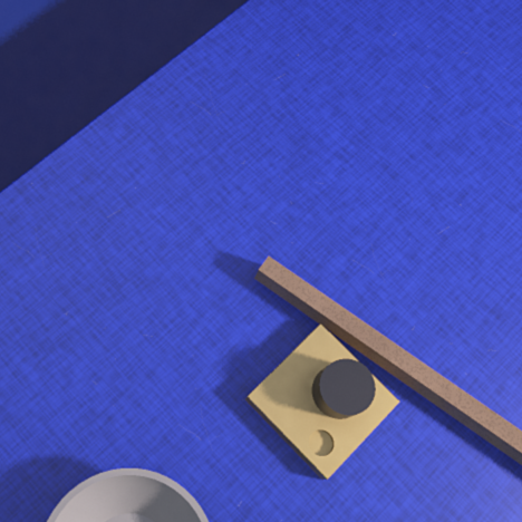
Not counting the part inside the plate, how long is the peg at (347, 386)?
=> 2.8 cm
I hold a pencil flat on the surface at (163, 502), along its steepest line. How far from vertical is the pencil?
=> 42 degrees
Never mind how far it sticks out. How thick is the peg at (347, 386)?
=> 4.2 cm
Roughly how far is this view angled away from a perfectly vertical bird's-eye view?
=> 20 degrees
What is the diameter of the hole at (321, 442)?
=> 2.0 cm
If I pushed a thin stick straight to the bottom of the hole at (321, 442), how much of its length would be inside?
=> 0.6 cm
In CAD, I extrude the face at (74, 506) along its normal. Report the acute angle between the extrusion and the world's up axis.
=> 54 degrees
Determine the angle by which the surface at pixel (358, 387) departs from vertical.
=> 90 degrees
